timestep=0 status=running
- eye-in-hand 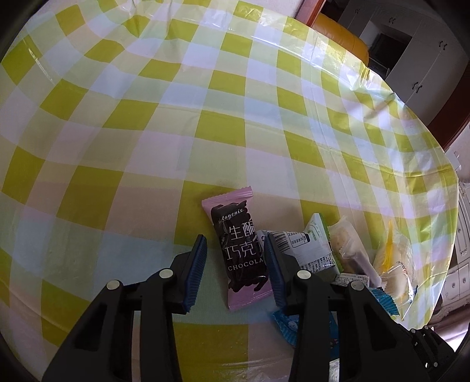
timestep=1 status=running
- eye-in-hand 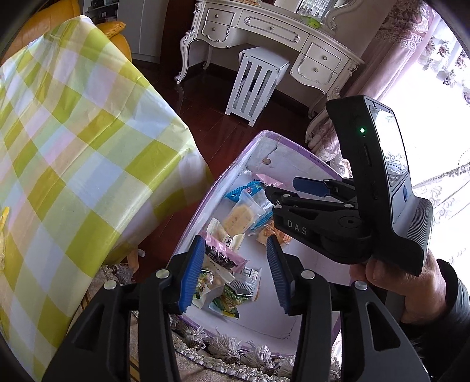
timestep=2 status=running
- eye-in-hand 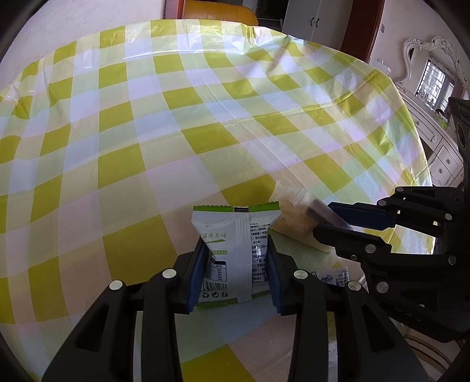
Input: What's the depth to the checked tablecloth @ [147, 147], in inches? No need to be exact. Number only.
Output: 7
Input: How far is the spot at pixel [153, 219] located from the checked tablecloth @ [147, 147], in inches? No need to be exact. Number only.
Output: 4
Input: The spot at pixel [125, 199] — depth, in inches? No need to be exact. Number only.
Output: 6
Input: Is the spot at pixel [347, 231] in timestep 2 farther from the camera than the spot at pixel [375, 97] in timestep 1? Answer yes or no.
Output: no
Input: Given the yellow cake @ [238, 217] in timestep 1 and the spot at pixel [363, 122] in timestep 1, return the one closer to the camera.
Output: spot at pixel [363, 122] in timestep 1
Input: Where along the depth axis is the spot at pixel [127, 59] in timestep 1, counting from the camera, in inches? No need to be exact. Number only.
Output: 7
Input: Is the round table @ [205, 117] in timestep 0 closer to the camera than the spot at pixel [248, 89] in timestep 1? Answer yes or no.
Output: yes
